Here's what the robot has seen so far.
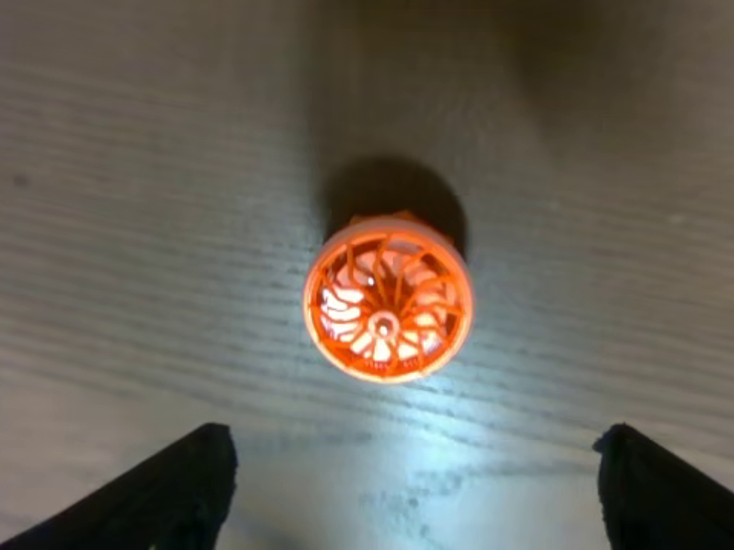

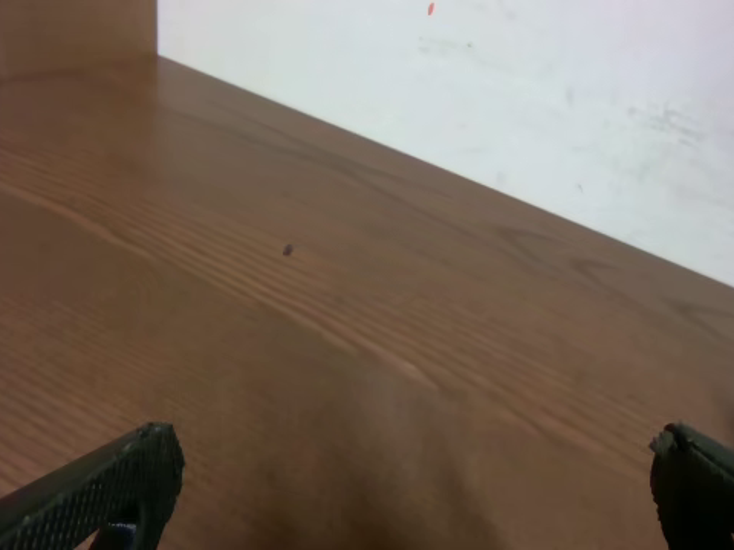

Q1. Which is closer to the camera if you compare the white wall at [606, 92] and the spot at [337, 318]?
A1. spot at [337, 318]

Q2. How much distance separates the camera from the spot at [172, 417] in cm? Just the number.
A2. 27.3

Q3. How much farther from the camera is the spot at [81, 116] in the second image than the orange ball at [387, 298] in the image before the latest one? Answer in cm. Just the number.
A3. 37.0

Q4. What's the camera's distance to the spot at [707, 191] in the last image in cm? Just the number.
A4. 51.0

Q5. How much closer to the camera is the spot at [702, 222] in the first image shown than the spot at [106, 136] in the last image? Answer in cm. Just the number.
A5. 33.9

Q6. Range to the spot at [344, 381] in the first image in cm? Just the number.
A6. 18.2

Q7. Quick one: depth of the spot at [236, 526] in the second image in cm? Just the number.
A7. 23.5

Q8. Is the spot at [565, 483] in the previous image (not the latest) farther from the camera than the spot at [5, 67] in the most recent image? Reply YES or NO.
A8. NO

